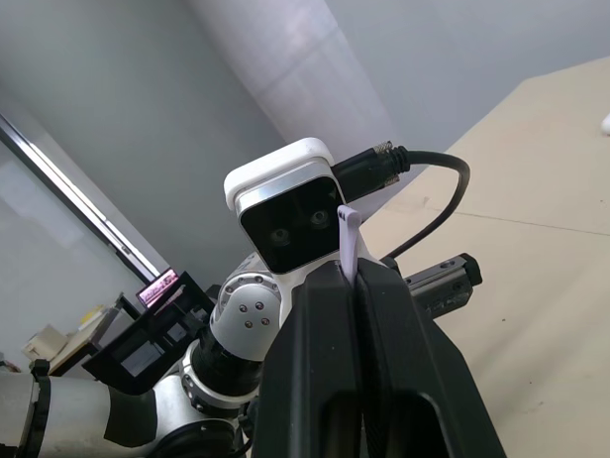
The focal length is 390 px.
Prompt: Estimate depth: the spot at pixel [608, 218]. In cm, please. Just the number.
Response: 35.7

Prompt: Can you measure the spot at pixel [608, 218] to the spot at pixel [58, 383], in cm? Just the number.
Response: 47.6

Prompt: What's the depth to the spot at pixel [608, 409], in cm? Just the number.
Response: 23.1

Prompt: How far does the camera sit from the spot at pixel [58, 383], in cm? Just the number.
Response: 26.5

